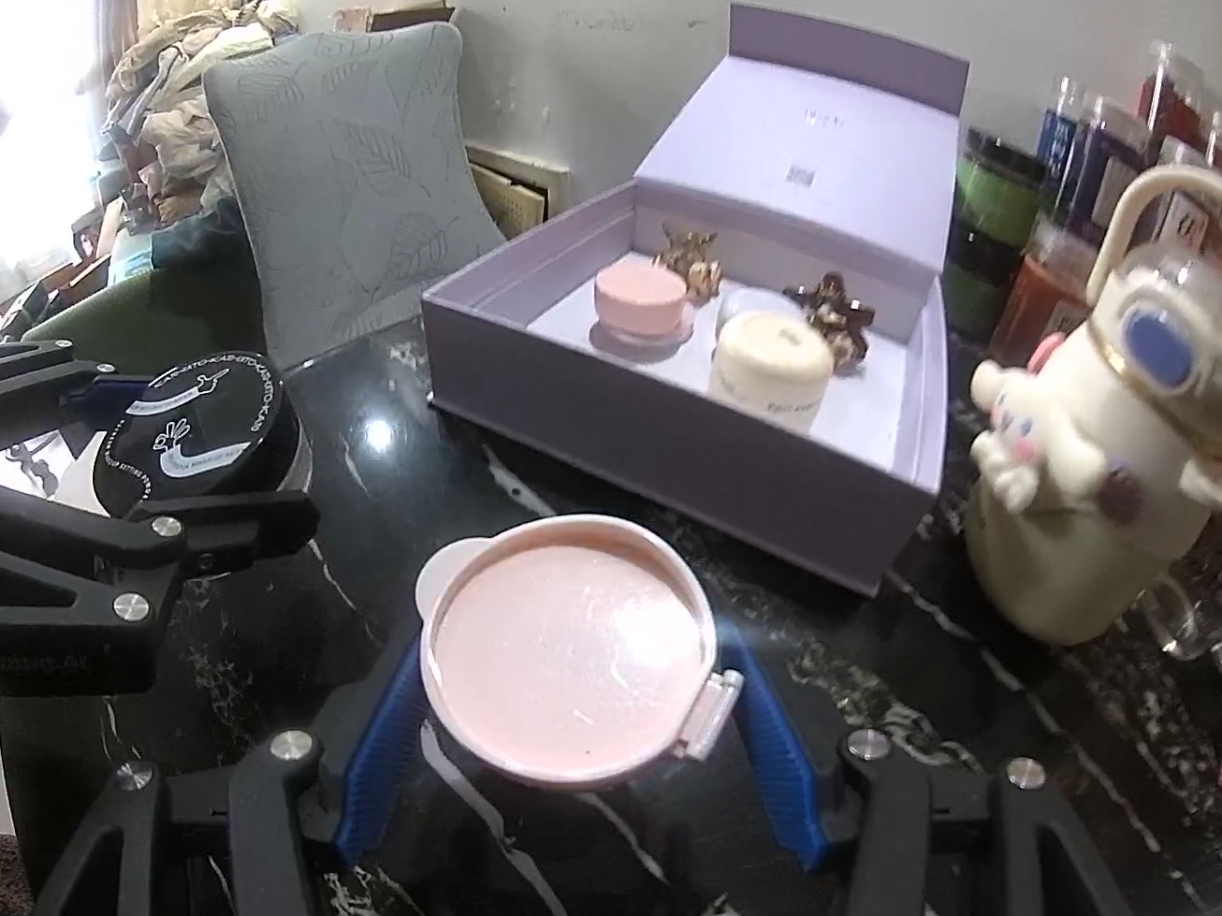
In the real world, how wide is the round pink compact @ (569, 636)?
5.7 centimetres.
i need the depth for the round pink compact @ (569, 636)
11.2 centimetres.
